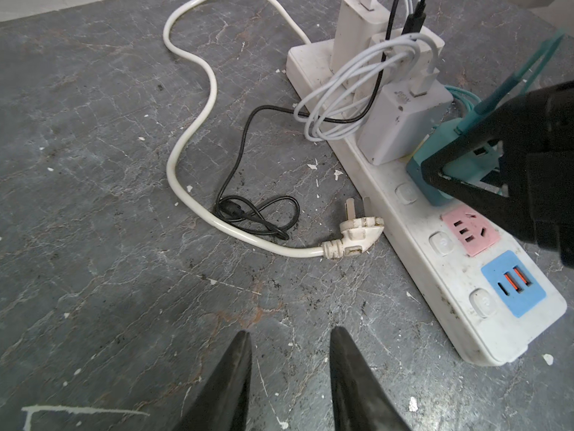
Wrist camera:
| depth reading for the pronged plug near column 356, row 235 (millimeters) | 189 |
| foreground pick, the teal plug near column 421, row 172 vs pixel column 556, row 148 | pixel column 556, row 148 |
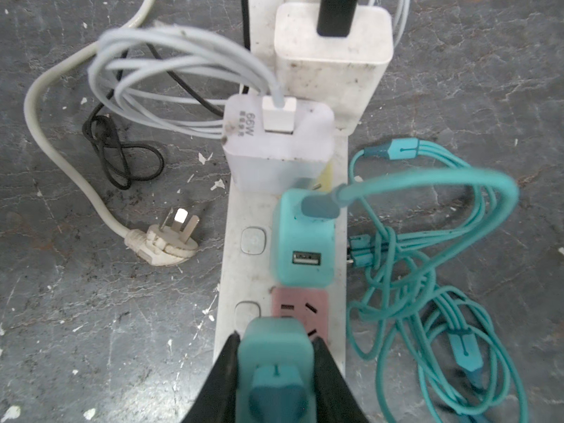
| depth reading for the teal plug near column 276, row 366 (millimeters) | 74 |
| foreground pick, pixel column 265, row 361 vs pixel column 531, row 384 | pixel column 265, row 361 |
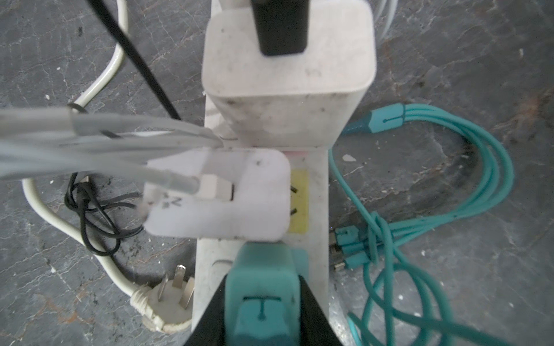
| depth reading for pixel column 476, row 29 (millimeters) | 136 |
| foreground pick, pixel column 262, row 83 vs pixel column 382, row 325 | pixel column 262, row 83 |
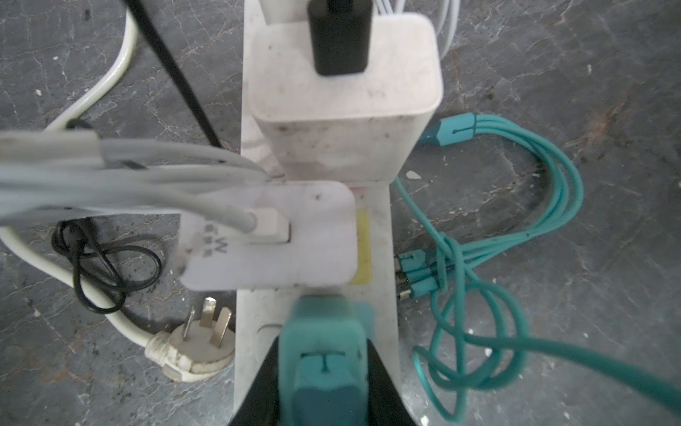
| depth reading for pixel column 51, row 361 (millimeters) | 142 |
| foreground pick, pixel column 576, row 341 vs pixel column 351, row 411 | pixel column 351, row 411 |
